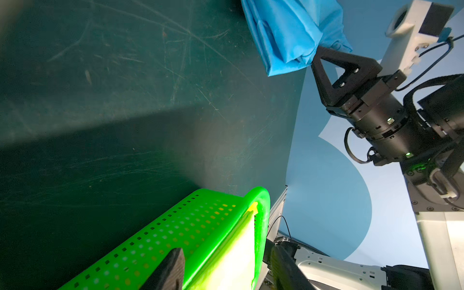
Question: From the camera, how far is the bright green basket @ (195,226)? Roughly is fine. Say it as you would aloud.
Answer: Seventeen centimetres.

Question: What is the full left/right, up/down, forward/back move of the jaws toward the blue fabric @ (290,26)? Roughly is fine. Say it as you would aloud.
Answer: Right: seven centimetres, up: twelve centimetres, forward: fifteen centimetres.

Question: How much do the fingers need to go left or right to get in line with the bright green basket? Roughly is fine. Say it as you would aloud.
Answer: Left: four centimetres.

